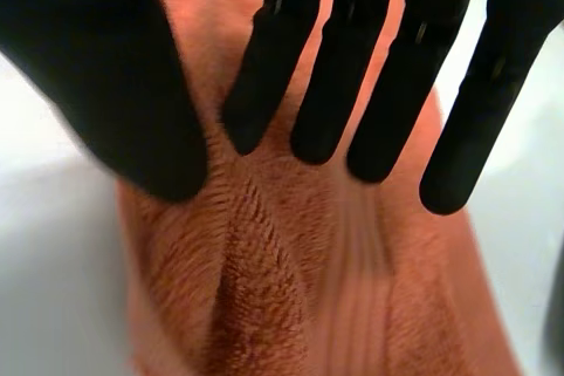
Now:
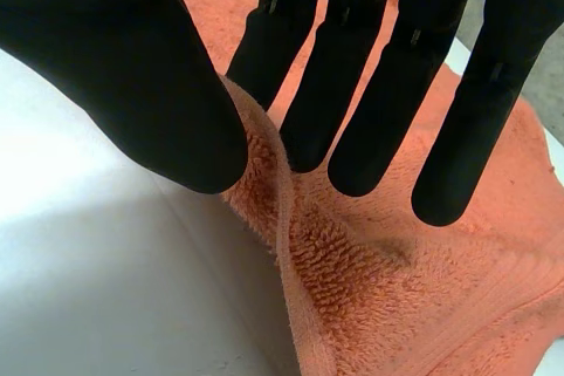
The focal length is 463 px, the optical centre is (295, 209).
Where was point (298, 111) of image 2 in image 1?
moved
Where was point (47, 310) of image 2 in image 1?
out of view
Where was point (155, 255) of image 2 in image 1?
hidden
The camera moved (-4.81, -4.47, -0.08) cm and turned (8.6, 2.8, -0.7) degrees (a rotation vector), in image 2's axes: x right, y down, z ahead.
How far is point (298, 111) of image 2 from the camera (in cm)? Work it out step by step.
Match in image 1: it moved, so can't triangulate
Depth by eye ≈ 13.5 cm
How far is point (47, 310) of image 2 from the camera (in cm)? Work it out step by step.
Match in image 1: out of view, so can't triangulate
Depth by eye ≈ 11.8 cm
